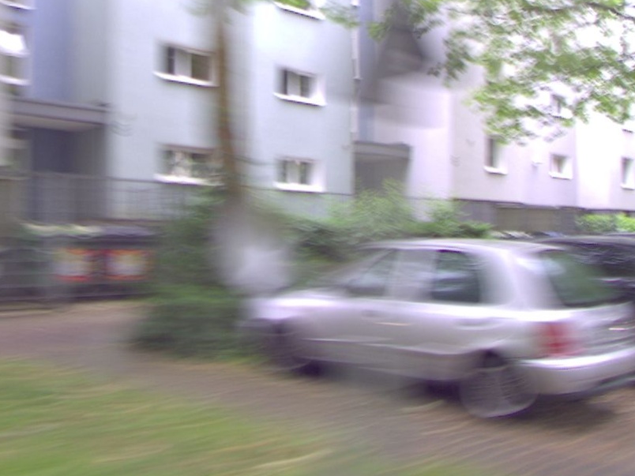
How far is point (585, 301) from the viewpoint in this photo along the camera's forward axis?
653 centimetres

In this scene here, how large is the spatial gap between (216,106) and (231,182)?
912 millimetres

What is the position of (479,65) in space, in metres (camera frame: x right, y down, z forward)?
(5.87, -6.15, 29.82)

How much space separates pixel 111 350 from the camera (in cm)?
847

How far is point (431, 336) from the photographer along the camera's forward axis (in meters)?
6.81

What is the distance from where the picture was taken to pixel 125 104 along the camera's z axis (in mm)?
19993

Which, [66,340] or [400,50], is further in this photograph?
[66,340]

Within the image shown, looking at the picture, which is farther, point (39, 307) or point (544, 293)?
point (39, 307)

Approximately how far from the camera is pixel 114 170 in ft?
64.8

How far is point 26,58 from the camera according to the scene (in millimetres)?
20155

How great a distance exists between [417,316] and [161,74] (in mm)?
15635

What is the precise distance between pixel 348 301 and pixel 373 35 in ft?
12.9

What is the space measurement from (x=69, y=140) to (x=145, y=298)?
1301cm

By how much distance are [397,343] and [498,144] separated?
25716 mm

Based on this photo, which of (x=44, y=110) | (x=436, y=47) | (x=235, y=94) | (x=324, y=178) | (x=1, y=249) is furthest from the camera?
(x=324, y=178)

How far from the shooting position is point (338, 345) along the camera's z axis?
7.47 m

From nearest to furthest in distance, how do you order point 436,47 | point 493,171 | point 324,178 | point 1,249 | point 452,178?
point 436,47, point 1,249, point 324,178, point 452,178, point 493,171

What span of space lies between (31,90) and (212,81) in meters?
12.3

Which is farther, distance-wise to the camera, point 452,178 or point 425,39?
point 452,178

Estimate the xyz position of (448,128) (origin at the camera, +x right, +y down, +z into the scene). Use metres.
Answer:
(4.59, -3.77, 28.72)

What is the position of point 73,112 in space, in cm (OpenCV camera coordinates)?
(-610, -302, 1898)

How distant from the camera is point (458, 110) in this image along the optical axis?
94.5ft

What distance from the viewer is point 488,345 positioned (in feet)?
21.9
